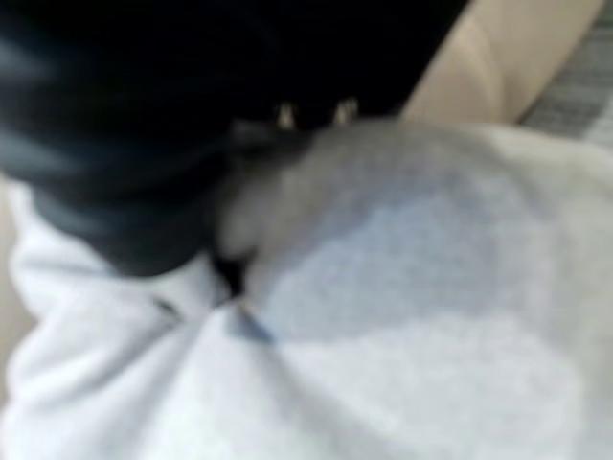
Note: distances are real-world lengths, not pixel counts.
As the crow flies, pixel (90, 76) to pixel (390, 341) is 97 millimeters.
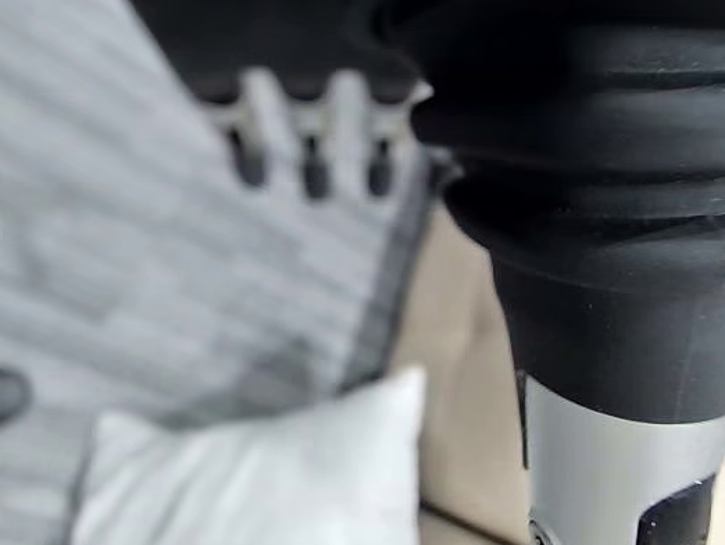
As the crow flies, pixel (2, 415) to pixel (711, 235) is 544 millimeters.
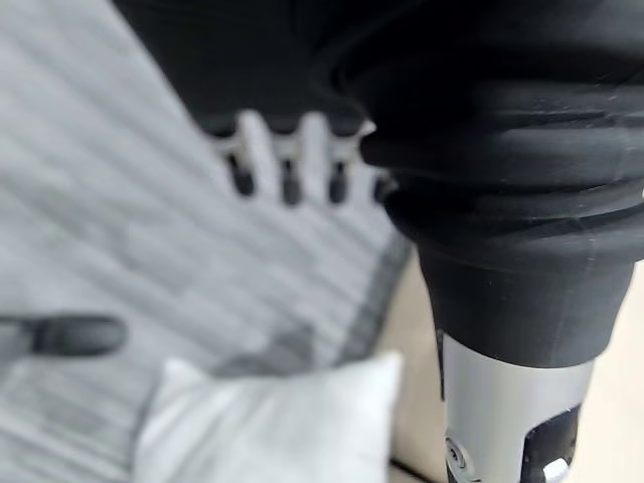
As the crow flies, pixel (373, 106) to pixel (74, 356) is 513 millimeters.
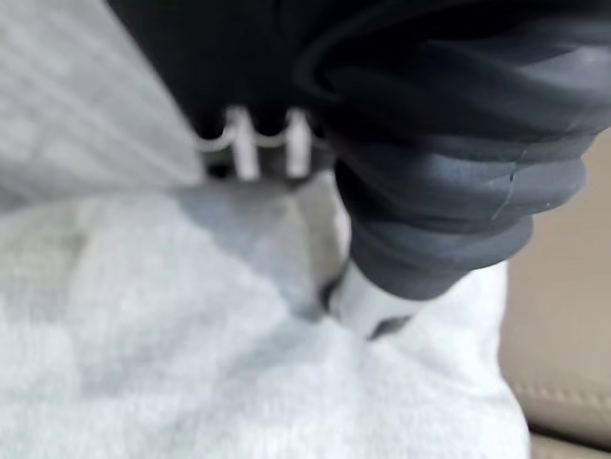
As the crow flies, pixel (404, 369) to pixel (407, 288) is 41 millimeters.
